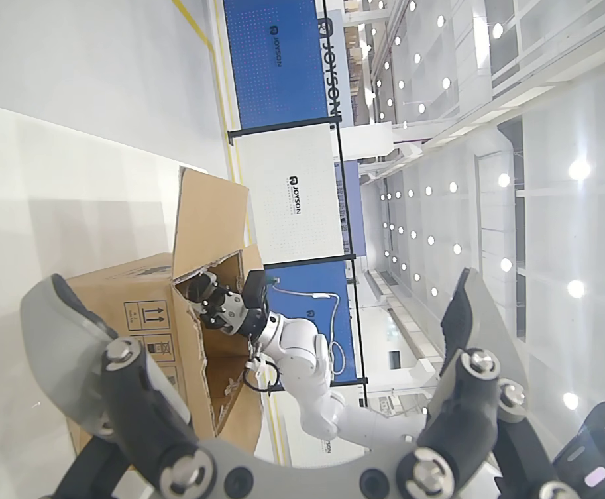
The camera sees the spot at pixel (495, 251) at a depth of 494 cm.
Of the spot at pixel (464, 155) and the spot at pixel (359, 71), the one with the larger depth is the spot at pixel (359, 71).
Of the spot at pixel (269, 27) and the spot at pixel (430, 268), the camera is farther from the spot at pixel (430, 268).
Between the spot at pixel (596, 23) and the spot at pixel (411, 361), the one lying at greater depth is the spot at pixel (411, 361).
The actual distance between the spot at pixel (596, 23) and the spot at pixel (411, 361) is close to 557 cm.
